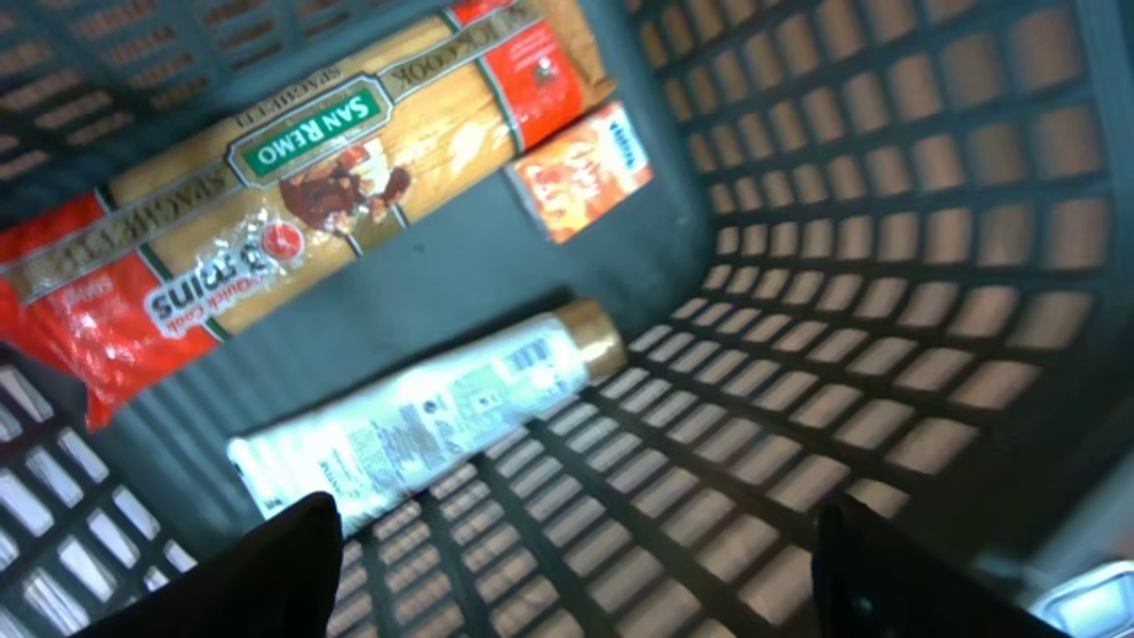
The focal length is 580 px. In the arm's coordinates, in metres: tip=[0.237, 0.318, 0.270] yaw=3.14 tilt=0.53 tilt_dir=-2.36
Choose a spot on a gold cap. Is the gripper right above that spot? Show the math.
Gold cap: pixel (585, 318)
Where the gripper would land: (398, 339)
Gap right in the image ≈ 0.099 m
Gap up in the image ≈ 0.013 m
Image right, in the arm's axes = (cos(yaw), sin(yaw)) = (cos(3.14), sin(3.14)) = (-1.000, 0.002)
Image up, in the arm's axes = (-sin(yaw), cos(yaw)) = (-0.002, -1.000)
Move = gap right × image right + gap up × image up = 0.099 × (-1.000, 0.002) + 0.013 × (-0.002, -1.000) = (-0.099, -0.013) m
New position = tip + move = (0.237, 0.318) + (-0.099, -0.013) = (0.138, 0.305) m
Distance to move = √((-0.099)² + (-0.013)²) = 0.100 m
Lined up (within 0.02 m)? 0.100 ≥ 0.02, so no
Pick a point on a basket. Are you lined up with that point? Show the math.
Basket: pixel (856, 275)
Where the gripper would land: (398, 339)
Gap right in the image ≈ 0.209 m
Gap up in the image ≈ 0.039 m
Image right, in the arm's axes = (cos(yaw), sin(yaw)) = (cos(3.14), sin(3.14)) = (-1.000, 0.002)
Image up, in the arm's axes = (-sin(yaw), cos(yaw)) = (-0.002, -1.000)
Move = gap right × image right + gap up × image up = 0.209 × (-1.000, 0.002) + 0.039 × (-0.002, -1.000) = (-0.209, -0.039) m
New position = tip + move = (0.237, 0.318) + (-0.209, -0.039) = (0.028, 0.279) m
Distance to move = √((-0.209)² + (-0.039)²) = 0.213 m
Lined up (within 0.02 m)? 0.213 ≥ 0.02, so no
